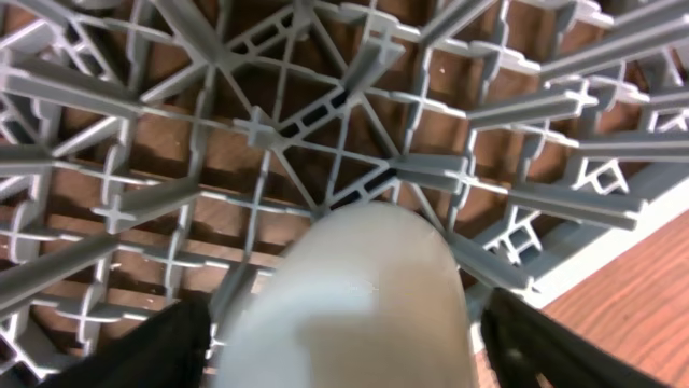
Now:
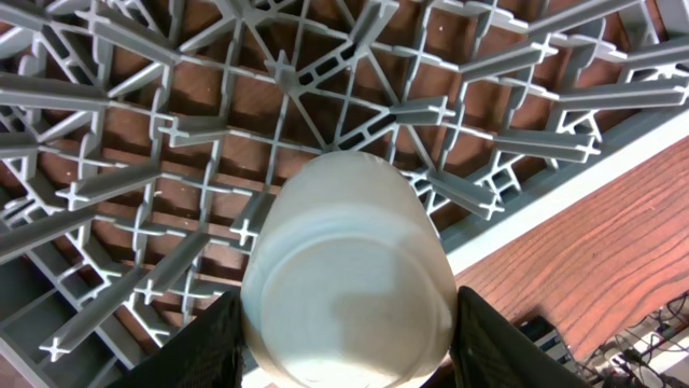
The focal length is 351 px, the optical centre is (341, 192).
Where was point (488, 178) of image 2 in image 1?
[504, 237]
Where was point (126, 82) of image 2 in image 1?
[75, 139]
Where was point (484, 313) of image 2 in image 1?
on the gripper
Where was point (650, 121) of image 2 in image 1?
[681, 167]
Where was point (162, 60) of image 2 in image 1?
[118, 114]
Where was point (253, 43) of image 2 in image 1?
[229, 91]
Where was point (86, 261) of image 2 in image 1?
[19, 357]
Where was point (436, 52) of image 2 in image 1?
[439, 97]
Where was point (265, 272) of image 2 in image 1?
moved
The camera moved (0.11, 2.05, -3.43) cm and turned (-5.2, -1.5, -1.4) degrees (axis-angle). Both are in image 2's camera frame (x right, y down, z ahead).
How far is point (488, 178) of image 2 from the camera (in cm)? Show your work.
In image 1: (504, 237)
Lens distortion: small
Without the rotation = (504, 237) rotated by (5.2, 1.5, 1.4) degrees = (513, 209)
Parallax in y = 209 - 178 = 31 px
Pixels from centre = 209 - 192 = 17 px
Depth = (focal length × move down - pixels from centre × move ahead) / parallax = (351 × 2.05 - 17 × (-3.43)) / 31 = (719.55 - (-58.31)) / 31 = 777.86 / 31 = 25.1 cm
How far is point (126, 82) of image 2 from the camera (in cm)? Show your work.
In image 1: (75, 139)
Lens distortion: small
Without the rotation = (75, 139) rotated by (5.2, 1.5, 1.4) degrees = (86, 101)
Parallax in x = 86 - 126 = -40 px
Pixels from centre = 86 - 341 = -255 px
Depth = (focal length × move right - pixels from centre × move ahead) / parallax = (351 × 0.11 - (-255) × (-3.43)) / (-40) = (38.61 - 874.65) / (-40) = -836.04 / (-40) = 20.9 cm
